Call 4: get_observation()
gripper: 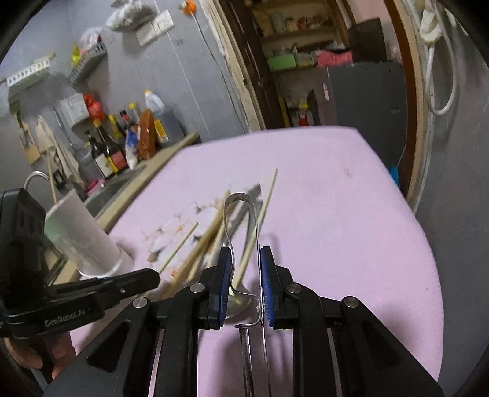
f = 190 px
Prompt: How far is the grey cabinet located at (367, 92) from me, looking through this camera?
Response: 68.8 cm.

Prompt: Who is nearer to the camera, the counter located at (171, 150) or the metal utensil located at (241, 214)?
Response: The metal utensil.

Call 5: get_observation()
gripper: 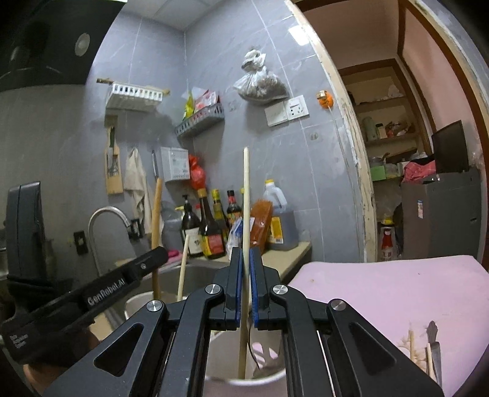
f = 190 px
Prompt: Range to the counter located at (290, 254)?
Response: 58.4 cm.

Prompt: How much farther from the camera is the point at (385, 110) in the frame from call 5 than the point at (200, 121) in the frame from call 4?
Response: 64.7 cm.

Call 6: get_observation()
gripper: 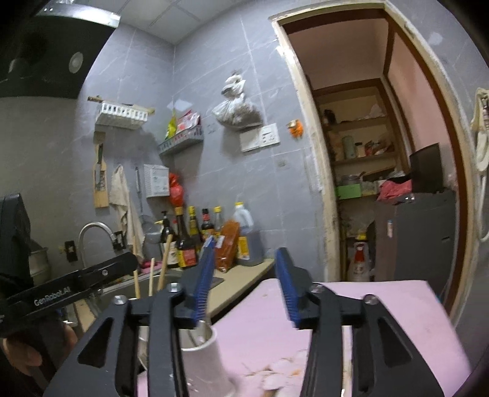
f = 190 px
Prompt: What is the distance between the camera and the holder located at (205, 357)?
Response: 13.4 cm.

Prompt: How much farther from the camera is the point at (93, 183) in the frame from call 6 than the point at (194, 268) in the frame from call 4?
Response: 42.4 cm.

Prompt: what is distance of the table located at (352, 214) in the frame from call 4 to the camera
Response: 17.0 cm.

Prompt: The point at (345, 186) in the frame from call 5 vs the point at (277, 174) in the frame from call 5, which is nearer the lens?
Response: The point at (345, 186) in the frame from call 5.

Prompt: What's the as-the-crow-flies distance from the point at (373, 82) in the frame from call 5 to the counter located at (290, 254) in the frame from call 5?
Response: 203.8 cm.

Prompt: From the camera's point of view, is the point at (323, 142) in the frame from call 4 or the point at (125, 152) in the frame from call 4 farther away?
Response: The point at (125, 152) in the frame from call 4.

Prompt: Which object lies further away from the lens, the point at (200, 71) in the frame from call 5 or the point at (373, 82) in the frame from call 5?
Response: The point at (373, 82) in the frame from call 5.

